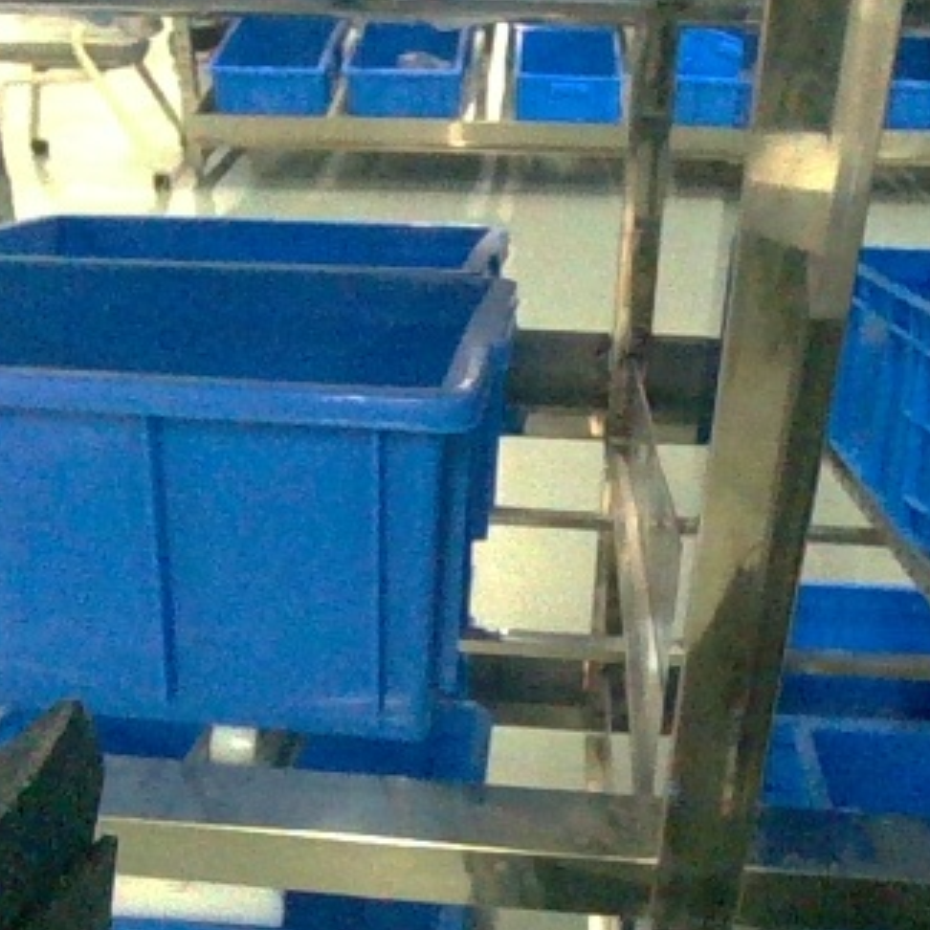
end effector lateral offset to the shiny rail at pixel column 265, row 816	105 mm to the left
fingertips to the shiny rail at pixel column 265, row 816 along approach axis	287 mm
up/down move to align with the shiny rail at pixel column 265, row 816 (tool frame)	313 mm down
